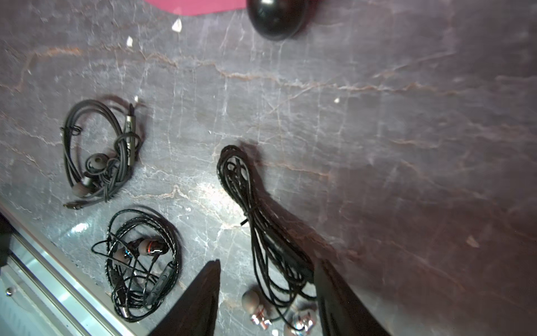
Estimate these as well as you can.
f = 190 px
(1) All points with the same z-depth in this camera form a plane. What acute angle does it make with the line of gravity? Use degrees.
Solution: 73 degrees.
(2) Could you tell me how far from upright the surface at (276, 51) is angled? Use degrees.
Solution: 90 degrees.
